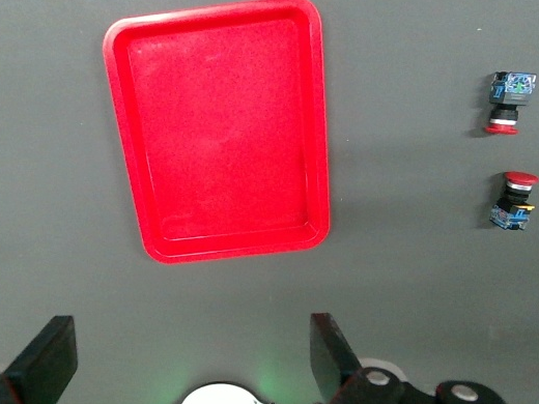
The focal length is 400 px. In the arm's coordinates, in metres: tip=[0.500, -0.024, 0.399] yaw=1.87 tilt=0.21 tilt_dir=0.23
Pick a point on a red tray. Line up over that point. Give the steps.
Red tray: pixel (222, 134)
Going straight down, the gripper lands at: (216, 146)
Gap right in the picture ≈ 0.008 m
Gap up in the picture ≈ 0.017 m
Picture right, in the arm's axes = (cos(yaw), sin(yaw)) = (cos(1.87), sin(1.87)) = (-0.295, 0.956)
Picture up, in the arm's axes = (-sin(yaw), cos(yaw)) = (-0.956, -0.295)
Move = gap right × picture right + gap up × picture up = 0.008 × (-0.295, 0.956) + 0.017 × (-0.956, -0.295) = (-0.019, 0.003) m
New position = tip + move = (0.500, -0.024) + (-0.019, 0.003) = (0.481, -0.021) m
Length of the move = √((-0.019)² + 0.003²) = 0.019 m
Already lined up (within 0.02 m)? 0.019 < 0.02, so yes
